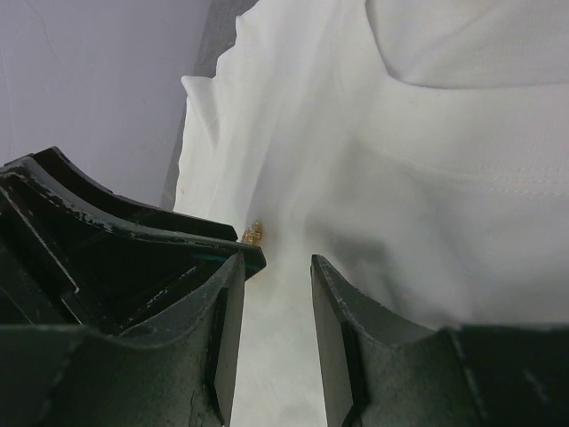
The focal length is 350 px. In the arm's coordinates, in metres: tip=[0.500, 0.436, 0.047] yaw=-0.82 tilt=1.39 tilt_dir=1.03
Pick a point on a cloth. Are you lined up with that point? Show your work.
Cloth: at (389, 133)
Spot straight below the gripper: (320, 269)
Error right in the image ≈ 0.051 m
Error up in the image ≈ 0.043 m
Image right, in the arm's axes = (cos(yaw), sin(yaw)) = (cos(-0.82), sin(-0.82)) = (0.682, -0.731)
Image up, in the arm's axes = (-sin(yaw), cos(yaw)) = (0.731, 0.682)
Move = error right × image right + error up × image up = 0.051 × (0.682, -0.731) + 0.043 × (0.731, 0.682) = (0.066, -0.008) m
Goal = tip + move = (0.500, 0.436) + (0.066, -0.008) = (0.566, 0.428) m
Distance to move = √(0.066² + (-0.008)²) = 0.066 m
Lined up (within 0.02 m)? 0.066 ≥ 0.02, so no
